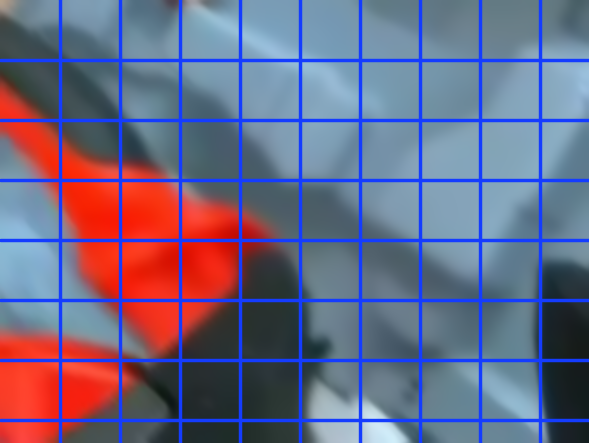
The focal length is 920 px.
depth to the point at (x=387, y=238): 0.147m
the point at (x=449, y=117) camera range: 0.153m
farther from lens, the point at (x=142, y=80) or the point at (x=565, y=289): the point at (x=142, y=80)
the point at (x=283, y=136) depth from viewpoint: 0.160m
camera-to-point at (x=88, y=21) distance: 0.212m
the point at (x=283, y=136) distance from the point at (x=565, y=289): 0.075m
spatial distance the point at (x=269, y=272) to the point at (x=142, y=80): 0.115m
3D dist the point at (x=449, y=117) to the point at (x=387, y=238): 0.024m
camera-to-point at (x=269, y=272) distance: 0.100m
